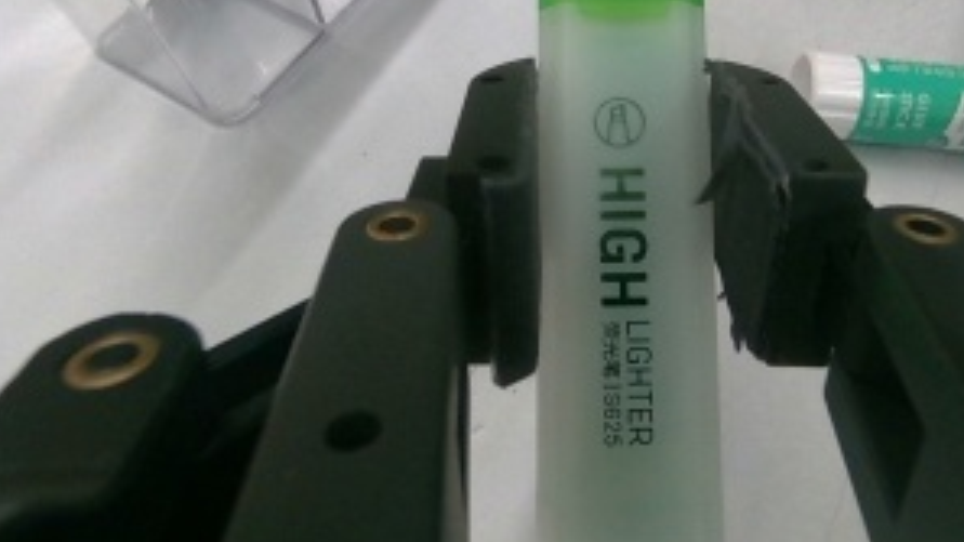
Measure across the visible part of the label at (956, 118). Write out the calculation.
True size ≈ 2.3 cm
Endpoints: (954, 148), (961, 67)
Apparent size = sqrt((961 - 954)^2 + (148 - 67)^2) = 81 px
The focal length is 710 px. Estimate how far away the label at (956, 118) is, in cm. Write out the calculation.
Depth = focal length * true size / apparent size = 710 * 2.3 / 81 = 20.2 cm
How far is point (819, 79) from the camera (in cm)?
19.5
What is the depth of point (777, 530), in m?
0.16
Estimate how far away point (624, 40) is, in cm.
8.8
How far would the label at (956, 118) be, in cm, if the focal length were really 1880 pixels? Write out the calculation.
Depth = focal length * true size / apparent size = 1880 * 2.3 / 81 = 53.4 cm
